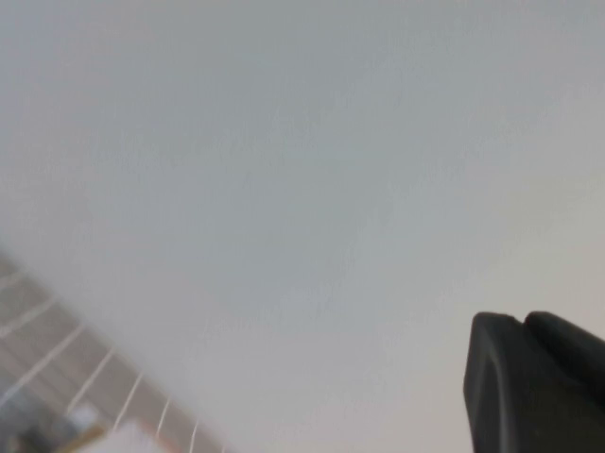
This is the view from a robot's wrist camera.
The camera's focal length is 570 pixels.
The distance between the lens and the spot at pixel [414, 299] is 0.64 metres.
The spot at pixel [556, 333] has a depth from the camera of 0.10 metres.
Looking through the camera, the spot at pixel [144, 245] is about 0.64 metres away.
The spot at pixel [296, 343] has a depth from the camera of 0.67 metres.
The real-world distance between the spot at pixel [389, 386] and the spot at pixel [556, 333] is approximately 0.60 metres.
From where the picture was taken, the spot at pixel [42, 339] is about 0.67 metres away.
